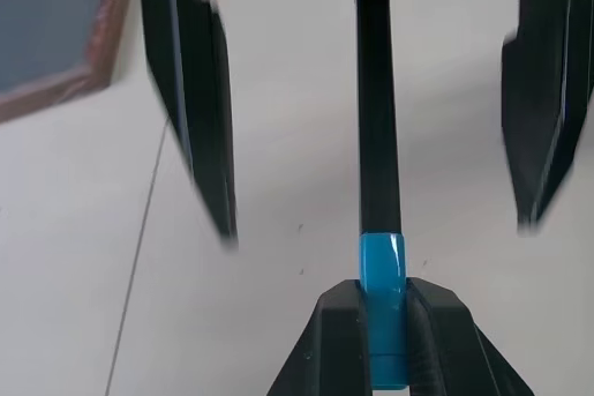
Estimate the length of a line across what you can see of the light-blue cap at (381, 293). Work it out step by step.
Real size ≈ 3.4 cm
Edge pixels: (381, 233), (383, 389)
Size in pixels = √((383 - 381)² + (389 - 233)²) = 156 px
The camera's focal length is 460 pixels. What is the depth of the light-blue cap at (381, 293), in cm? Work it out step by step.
Distance from the camera = focal length · real size / size in pixels = 460 · 3.4 / 156 = 10.0 cm
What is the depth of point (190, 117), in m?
0.10
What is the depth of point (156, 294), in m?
0.24
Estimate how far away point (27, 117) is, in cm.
35.3
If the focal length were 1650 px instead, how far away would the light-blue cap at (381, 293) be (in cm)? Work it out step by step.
Distance from the camera = focal length · real size / size in pixels = 1650 · 3.4 / 156 = 36.0 cm
